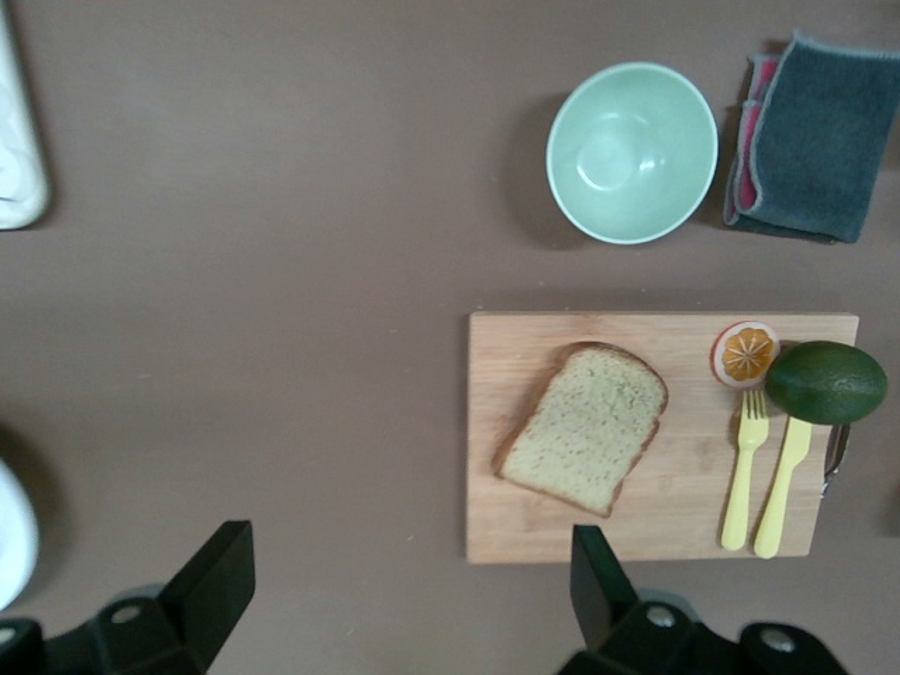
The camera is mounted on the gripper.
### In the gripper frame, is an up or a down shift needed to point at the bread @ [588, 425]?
In the tool frame, pointing straight at the bread @ [588, 425] requires the gripper to move down.

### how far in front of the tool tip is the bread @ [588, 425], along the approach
The axial distance from the jaws to the bread @ [588, 425] is 286 millimetres.

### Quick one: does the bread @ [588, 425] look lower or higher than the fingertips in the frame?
In the frame, the bread @ [588, 425] appears higher than the fingertips.

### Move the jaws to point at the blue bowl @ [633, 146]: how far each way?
For the TCP to aim directly at the blue bowl @ [633, 146], the required in-plane correction is 149 millimetres right and 176 millimetres up.

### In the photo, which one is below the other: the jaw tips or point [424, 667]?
Point [424, 667] appears below the jaw tips in the photo.

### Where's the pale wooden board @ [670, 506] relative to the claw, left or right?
The lateral correction needed for the pale wooden board @ [670, 506] is to the right.

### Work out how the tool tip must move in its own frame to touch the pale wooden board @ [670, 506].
The hand-frame displacement from the fingertips to the pale wooden board @ [670, 506] is 213 millimetres right, 132 millimetres down and 318 millimetres forward.

